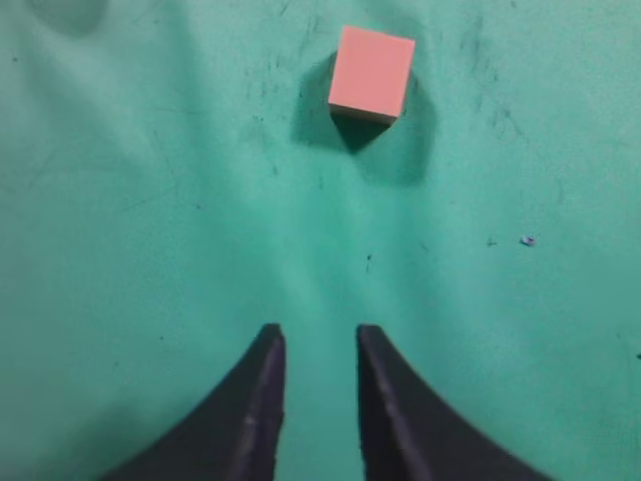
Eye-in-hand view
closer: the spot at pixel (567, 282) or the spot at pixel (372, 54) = the spot at pixel (372, 54)
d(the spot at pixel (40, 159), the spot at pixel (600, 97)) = 10 inches
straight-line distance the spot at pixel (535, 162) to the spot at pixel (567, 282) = 2 inches
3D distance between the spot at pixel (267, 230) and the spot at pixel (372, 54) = 4 inches
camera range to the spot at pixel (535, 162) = 9 inches
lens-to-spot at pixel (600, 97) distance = 9 inches
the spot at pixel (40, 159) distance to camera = 9 inches
